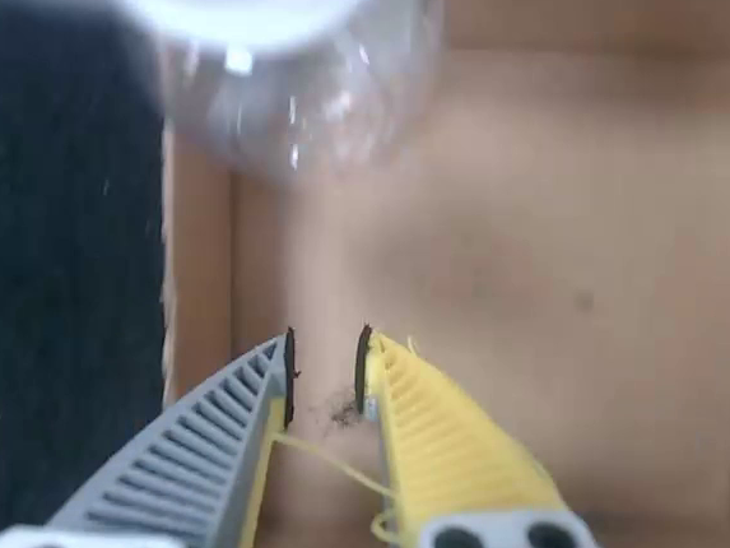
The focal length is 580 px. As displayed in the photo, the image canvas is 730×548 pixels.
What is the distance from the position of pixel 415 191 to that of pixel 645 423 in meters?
0.093

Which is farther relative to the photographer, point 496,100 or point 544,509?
point 496,100

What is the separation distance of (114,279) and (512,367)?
11.6cm

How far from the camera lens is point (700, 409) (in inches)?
6.59

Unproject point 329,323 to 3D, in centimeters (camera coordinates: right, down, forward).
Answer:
(-1.0, 1.4, 16.4)

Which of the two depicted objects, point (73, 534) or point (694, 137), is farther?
point (694, 137)

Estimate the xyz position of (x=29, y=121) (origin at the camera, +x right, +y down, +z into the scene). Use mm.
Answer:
(-92, -42, 158)

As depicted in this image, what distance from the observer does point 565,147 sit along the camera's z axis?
0.521ft

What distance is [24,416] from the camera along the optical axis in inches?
6.58

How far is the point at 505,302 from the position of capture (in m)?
0.164

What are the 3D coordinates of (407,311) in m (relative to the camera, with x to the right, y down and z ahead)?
(0.012, 0.011, 0.164)

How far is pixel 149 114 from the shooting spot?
0.517ft

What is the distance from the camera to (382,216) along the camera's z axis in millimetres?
161

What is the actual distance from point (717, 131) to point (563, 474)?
0.341 ft

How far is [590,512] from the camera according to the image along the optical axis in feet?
0.556

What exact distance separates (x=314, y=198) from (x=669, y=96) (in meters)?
0.100

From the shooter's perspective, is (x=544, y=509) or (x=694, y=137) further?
(x=694, y=137)

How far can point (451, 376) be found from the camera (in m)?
0.167

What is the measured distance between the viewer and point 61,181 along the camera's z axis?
0.159 m

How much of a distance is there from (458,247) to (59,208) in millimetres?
112
